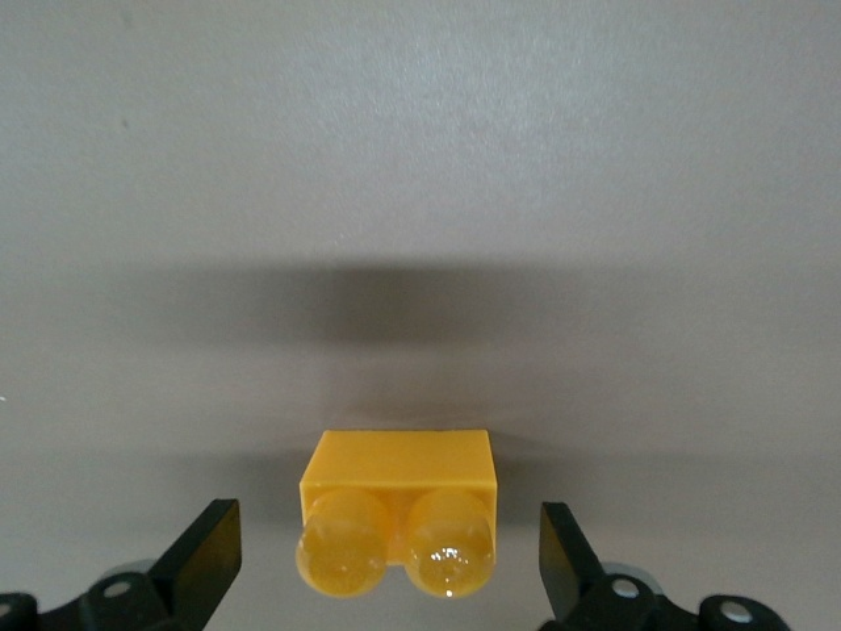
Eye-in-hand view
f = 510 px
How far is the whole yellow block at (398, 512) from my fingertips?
Around 0.8 cm, I'd say.
